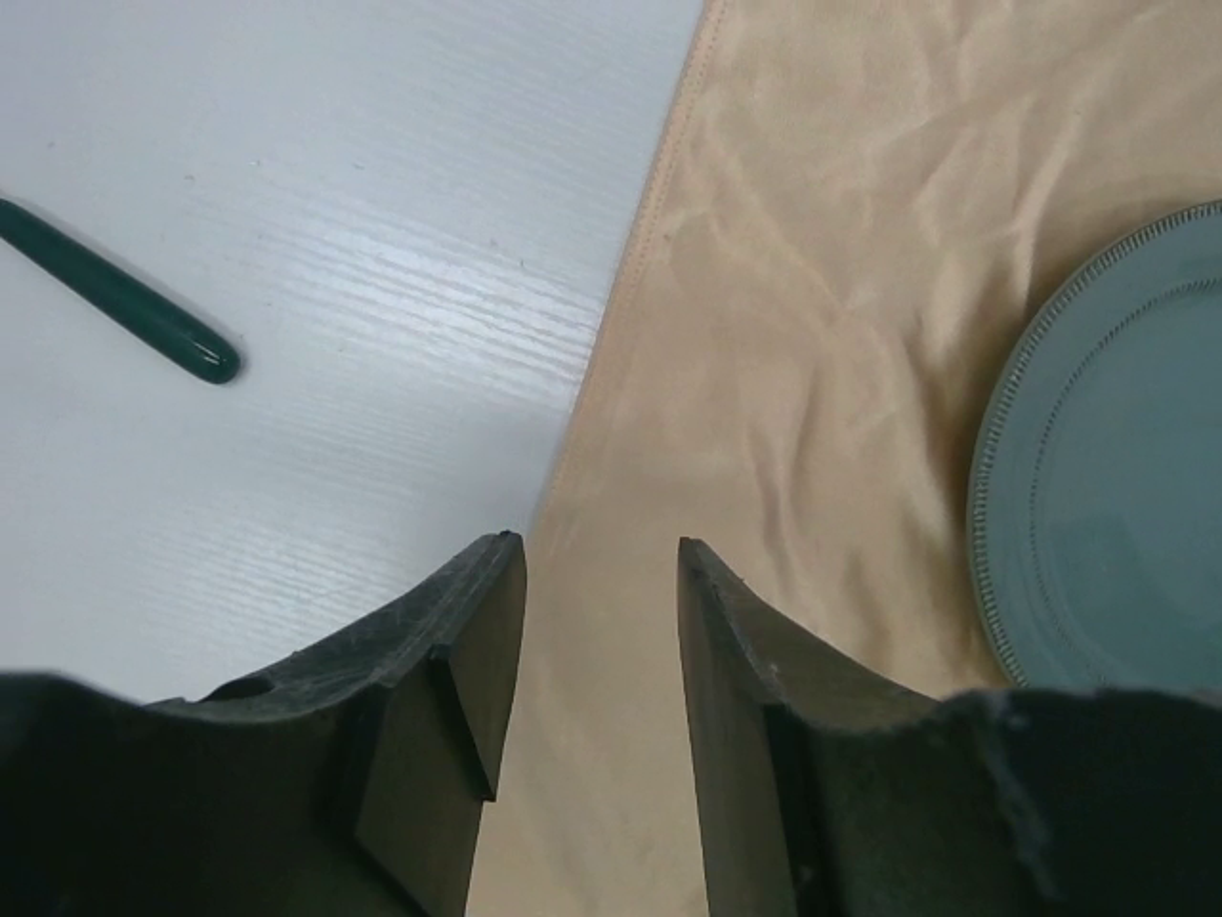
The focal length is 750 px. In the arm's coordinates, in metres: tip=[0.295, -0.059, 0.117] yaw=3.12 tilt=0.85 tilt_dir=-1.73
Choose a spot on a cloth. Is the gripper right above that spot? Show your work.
Cloth: at (884, 172)
Spot straight below the gripper: (562, 496)
Gap right in the picture ~ 0.115 m
Gap up in the picture ~ 0.115 m
Picture right, in the arm's axes = (cos(yaw), sin(yaw)) = (cos(3.12), sin(3.12)) = (-1.000, 0.022)
Picture up, in the arm's axes = (-sin(yaw), cos(yaw)) = (-0.022, -1.000)
Move = gap right * picture right + gap up * picture up = 0.115 * (-1.000, 0.022) + 0.115 * (-0.022, -1.000) = (-0.118, -0.112) m
Target = tip + move = (0.295, -0.059) + (-0.118, -0.112) = (0.177, -0.171) m
Distance to move = sqrt((-0.118)**2 + (-0.112)**2) = 0.163 m
Lined up (within 0.02 m)? 0.163 >= 0.02, so no
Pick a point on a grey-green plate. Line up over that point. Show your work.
Grey-green plate: at (1096, 495)
Spot straight below the gripper: (562, 496)
Gap right in the picture ~ 0.201 m
Gap up in the picture ~ -0.002 m
Picture right, in the arm's axes = (cos(yaw), sin(yaw)) = (cos(3.12), sin(3.12)) = (-1.000, 0.022)
Picture up, in the arm's axes = (-sin(yaw), cos(yaw)) = (-0.022, -1.000)
Move = gap right * picture right + gap up * picture up = 0.201 * (-1.000, 0.022) + (-0.002) * (-0.022, -1.000) = (-0.201, 0.006) m
Target = tip + move = (0.295, -0.059) + (-0.201, 0.006) = (0.094, -0.053) m
Distance to move = sqrt((-0.201)**2 + 0.006**2) = 0.201 m
Lined up before moving (within 0.02 m)? 0.201 >= 0.02, so no
